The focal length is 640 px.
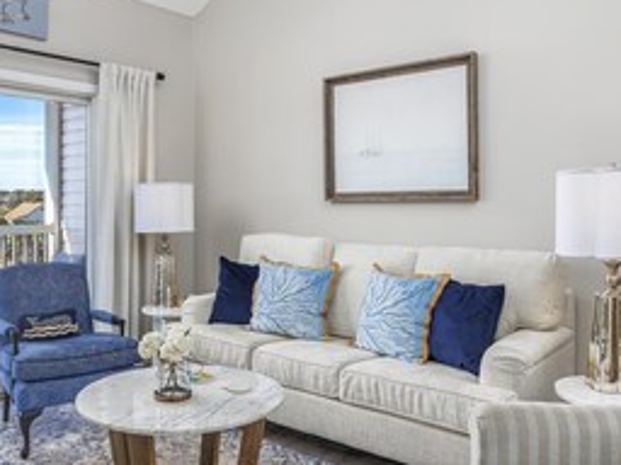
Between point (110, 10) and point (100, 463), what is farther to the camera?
point (110, 10)

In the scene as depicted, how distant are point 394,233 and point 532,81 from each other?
45.8 inches

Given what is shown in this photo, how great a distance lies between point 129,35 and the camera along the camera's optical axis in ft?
14.7

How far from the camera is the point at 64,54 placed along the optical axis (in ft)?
13.3

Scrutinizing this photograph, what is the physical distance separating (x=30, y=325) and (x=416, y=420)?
207 cm

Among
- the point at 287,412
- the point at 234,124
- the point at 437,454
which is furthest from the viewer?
the point at 234,124

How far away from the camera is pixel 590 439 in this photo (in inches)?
72.6

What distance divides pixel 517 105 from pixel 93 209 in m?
2.82

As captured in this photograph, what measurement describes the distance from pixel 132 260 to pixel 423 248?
2100mm

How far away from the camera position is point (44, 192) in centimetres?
430

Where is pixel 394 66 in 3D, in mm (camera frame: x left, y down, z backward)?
(-487, -1006, -3845)

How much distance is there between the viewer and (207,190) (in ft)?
16.2

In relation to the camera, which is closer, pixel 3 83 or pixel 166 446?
pixel 166 446

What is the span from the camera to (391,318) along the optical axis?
319 centimetres

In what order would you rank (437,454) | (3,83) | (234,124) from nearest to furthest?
1. (437,454)
2. (3,83)
3. (234,124)

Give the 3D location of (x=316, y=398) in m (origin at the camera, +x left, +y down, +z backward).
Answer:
(-0.02, 0.80, -3.11)

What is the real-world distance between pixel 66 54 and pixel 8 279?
1598mm

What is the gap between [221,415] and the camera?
2.28 m

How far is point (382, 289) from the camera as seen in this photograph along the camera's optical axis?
10.9ft

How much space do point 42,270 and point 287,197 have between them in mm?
1694

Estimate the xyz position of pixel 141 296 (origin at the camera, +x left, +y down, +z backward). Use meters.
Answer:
(1.25, 0.46, -4.60)

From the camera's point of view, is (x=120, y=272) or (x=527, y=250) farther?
(x=120, y=272)

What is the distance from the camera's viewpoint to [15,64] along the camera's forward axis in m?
3.81
